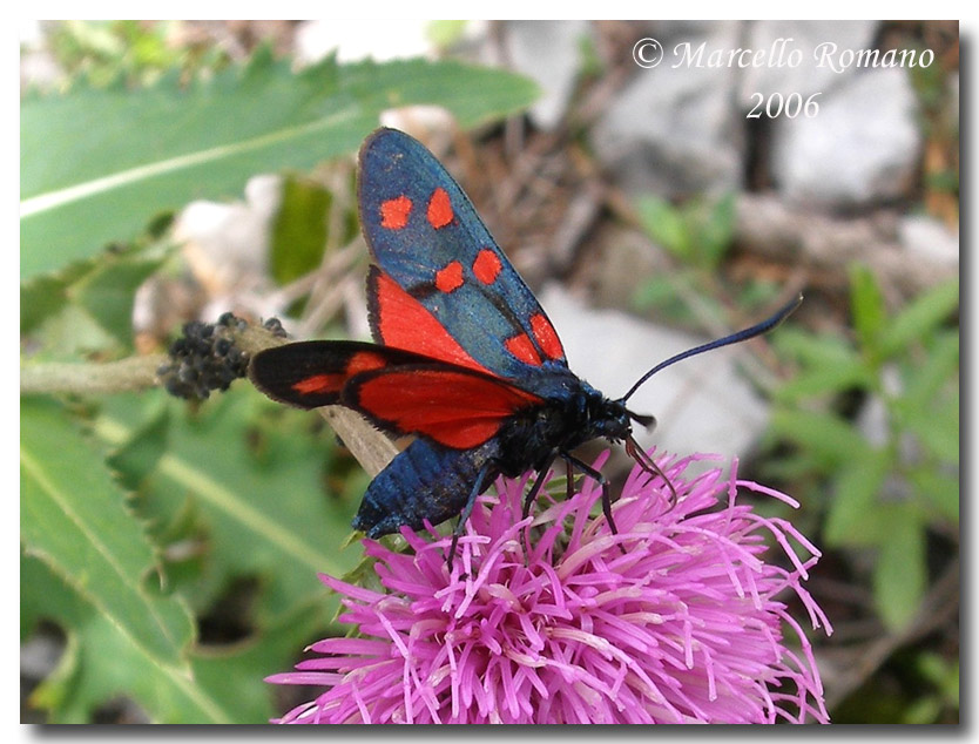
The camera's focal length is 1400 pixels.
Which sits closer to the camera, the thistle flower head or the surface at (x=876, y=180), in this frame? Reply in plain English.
The thistle flower head, it seems.
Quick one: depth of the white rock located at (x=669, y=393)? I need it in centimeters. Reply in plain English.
The white rock located at (x=669, y=393) sits about 16.7 cm away.
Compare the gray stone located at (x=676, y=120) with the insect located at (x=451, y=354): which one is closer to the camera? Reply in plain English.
Pretty sure it's the insect.
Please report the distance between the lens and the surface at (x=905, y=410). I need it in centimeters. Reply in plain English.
Its depth is about 13.2 cm.
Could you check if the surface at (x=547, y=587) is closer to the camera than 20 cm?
Yep
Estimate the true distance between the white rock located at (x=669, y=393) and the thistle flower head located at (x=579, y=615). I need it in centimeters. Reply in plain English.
Close to 8.0 cm.
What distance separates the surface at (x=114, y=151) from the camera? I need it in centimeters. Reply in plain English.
I'd estimate 12.2 cm.
